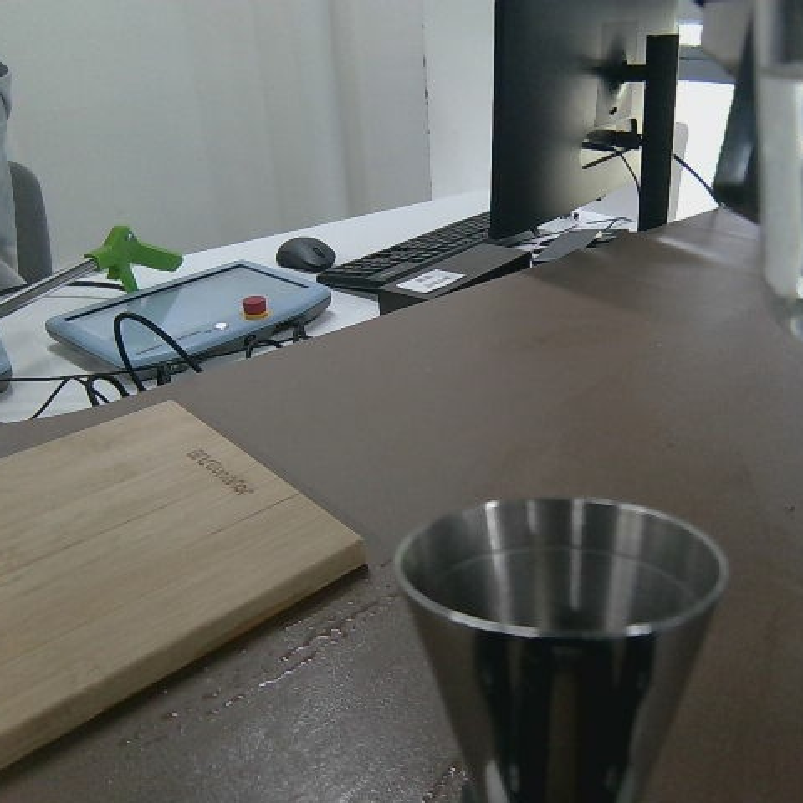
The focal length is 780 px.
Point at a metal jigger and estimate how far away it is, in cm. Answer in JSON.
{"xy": [561, 609], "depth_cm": 13.3}
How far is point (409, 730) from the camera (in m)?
0.33
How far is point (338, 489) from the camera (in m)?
0.49
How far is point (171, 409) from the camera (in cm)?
55.8
